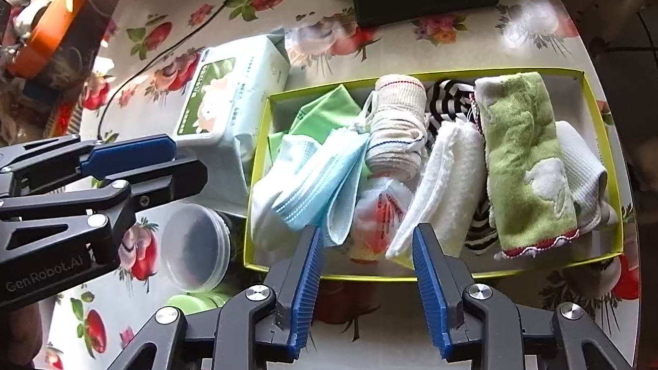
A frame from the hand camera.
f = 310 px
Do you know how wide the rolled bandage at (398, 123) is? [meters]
0.042m or so.
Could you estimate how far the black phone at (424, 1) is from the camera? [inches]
It's roughly 12.1in from the lens.
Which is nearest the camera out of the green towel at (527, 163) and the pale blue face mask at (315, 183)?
The green towel is in front.
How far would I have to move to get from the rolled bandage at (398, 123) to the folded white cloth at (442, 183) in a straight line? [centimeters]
~5.2cm
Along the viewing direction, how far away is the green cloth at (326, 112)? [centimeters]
Looks like 25.2cm.
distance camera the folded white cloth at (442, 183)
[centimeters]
Its depth is about 19.0cm.
